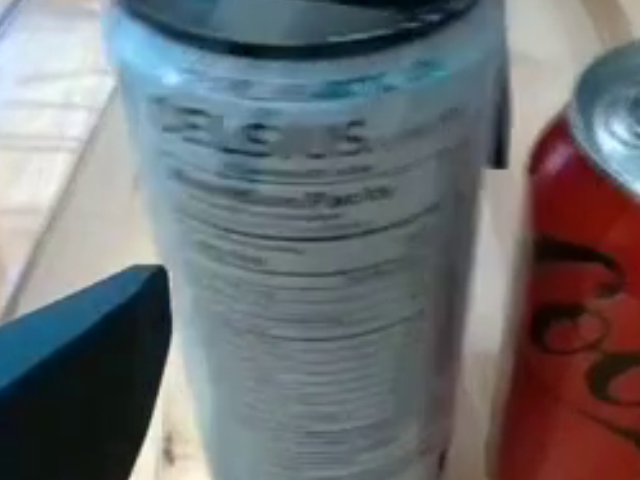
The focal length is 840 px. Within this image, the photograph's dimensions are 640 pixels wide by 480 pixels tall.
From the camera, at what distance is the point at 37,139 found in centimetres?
33.3

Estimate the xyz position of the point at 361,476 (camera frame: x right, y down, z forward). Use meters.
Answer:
(0.008, 0.045, 0.164)

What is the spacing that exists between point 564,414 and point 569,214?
0.044 m

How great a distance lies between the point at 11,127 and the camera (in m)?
0.339

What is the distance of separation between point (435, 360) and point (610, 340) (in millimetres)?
32

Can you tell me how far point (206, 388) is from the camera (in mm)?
158

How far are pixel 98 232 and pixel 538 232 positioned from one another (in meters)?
0.191

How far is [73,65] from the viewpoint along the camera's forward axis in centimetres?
36.9

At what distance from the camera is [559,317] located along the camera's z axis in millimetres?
144

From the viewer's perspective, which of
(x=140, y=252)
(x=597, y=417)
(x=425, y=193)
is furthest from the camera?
(x=140, y=252)

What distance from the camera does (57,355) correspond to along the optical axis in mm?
82

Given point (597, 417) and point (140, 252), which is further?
point (140, 252)

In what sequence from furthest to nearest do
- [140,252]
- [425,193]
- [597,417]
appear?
[140,252] > [597,417] > [425,193]

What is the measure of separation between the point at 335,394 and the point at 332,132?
0.055 m

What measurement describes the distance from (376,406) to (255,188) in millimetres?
54

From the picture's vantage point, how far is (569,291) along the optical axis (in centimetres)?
13.9

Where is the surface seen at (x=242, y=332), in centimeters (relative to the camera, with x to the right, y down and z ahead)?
(-1.2, 1.5, 13.9)

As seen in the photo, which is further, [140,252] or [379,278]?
[140,252]

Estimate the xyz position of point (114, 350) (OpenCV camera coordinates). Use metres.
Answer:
(-0.022, 0.012, 0.093)

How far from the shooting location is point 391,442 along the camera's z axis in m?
0.161

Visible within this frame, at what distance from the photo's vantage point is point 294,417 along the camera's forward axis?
0.495 feet

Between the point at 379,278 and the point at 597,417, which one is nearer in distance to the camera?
the point at 379,278

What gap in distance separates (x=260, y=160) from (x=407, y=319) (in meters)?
0.042
